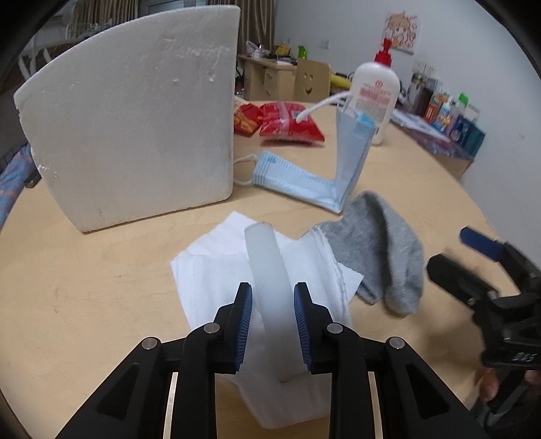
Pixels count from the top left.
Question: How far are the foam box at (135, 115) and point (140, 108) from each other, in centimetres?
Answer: 0.5 centimetres

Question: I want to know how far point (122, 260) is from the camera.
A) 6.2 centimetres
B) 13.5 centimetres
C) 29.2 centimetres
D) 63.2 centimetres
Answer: B)

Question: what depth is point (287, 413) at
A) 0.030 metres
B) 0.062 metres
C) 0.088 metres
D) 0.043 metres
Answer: C)

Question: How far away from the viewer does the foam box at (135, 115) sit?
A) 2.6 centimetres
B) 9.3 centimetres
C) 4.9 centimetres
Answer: B)

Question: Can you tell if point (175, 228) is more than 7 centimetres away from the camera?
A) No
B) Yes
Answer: B)

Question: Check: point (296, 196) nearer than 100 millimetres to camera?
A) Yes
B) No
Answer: B)

